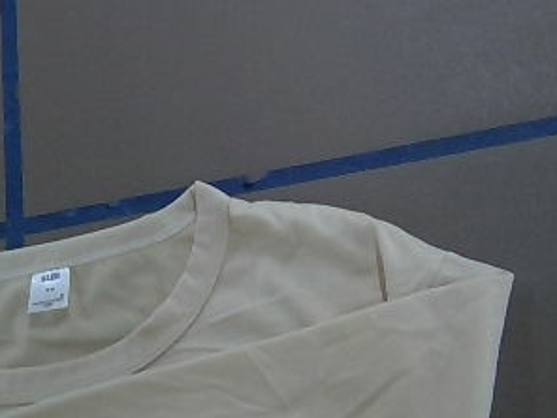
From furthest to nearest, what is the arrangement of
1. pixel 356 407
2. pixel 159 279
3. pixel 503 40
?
pixel 503 40 > pixel 159 279 > pixel 356 407

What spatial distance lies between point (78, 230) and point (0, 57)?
0.126 m

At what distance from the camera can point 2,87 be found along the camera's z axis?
493 millimetres

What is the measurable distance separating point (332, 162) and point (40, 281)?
15.8 cm

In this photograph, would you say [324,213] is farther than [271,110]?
No

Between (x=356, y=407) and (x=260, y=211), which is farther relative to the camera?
(x=260, y=211)

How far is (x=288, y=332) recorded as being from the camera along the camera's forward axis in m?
0.411

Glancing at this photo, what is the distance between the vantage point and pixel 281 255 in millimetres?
423

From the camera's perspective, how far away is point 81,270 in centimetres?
43.2

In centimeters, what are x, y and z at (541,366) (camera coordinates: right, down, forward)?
(11.6, 7.0, 39.0)

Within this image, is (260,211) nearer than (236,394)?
No

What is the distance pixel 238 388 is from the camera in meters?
0.402

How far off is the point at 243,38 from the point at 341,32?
5.4 centimetres

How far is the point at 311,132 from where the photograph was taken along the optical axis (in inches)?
17.78

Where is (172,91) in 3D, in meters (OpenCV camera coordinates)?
(-0.058, -0.064, 0.475)

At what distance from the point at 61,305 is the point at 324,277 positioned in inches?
5.12

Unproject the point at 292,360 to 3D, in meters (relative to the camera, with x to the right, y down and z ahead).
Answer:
(0.006, 0.070, 0.404)

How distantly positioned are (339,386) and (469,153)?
5.23 inches

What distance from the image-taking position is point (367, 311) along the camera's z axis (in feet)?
1.339

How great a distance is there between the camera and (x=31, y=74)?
49.3 cm

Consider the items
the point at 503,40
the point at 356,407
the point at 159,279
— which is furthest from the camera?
the point at 503,40

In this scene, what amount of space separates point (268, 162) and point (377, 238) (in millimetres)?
71

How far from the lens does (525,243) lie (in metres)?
0.413
